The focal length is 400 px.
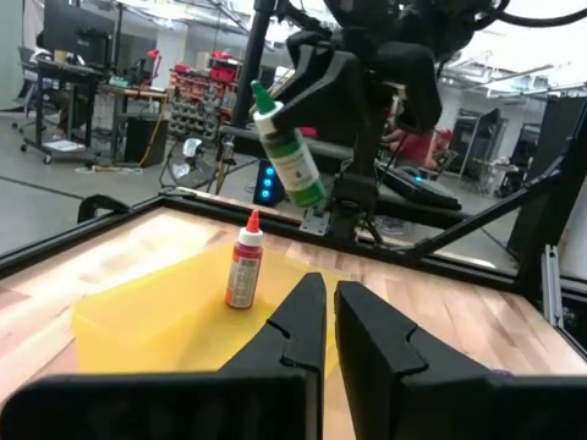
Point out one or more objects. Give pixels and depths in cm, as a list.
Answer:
- red bottle (243, 274): 47.5 cm

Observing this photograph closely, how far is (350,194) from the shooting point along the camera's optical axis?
30.12 inches

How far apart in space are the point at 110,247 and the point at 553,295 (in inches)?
32.47

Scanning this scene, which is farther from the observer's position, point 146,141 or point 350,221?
point 146,141

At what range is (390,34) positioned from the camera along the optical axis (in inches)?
11.73

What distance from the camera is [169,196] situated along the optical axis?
98.0 centimetres

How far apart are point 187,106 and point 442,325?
3.63 m

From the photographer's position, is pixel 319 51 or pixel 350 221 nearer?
pixel 319 51

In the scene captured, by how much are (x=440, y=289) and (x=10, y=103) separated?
5.32 m

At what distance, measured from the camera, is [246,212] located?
3.326 ft

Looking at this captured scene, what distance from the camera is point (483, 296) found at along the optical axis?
0.80 metres

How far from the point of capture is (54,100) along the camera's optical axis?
3.92m

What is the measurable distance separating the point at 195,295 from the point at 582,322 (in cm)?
83.5

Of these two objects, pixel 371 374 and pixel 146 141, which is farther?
pixel 146 141

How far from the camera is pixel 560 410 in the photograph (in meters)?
0.04

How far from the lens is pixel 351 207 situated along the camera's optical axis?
842 mm

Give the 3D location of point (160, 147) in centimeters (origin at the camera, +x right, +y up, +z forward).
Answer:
(-133.2, 73.1, 399.5)

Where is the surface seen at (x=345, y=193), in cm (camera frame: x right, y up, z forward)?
(10.0, 5.1, 76.6)
